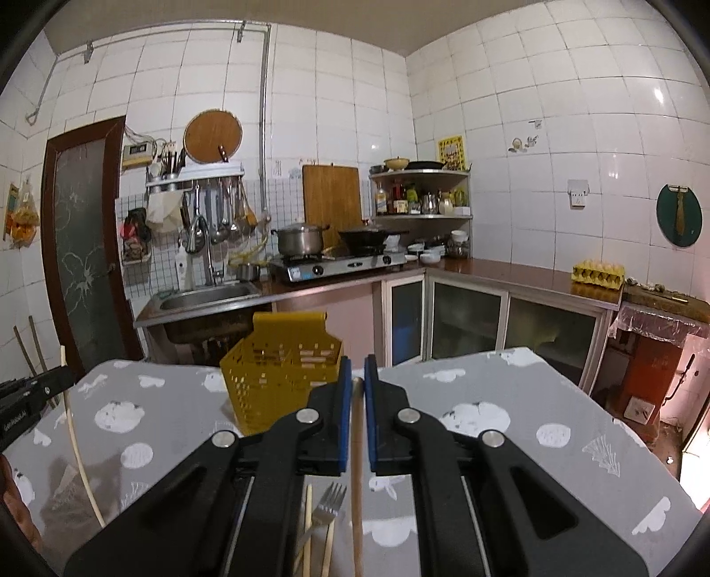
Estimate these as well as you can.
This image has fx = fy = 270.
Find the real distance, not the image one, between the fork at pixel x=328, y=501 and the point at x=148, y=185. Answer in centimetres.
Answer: 159.2 centimetres
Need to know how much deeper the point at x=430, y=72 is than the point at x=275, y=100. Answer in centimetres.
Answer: 30.5 centimetres
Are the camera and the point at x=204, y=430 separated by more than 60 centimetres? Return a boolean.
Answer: false
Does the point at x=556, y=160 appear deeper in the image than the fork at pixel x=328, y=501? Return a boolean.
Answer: true
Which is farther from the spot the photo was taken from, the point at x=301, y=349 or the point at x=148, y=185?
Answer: the point at x=148, y=185
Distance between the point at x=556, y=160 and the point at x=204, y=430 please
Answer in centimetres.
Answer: 196.0 centimetres
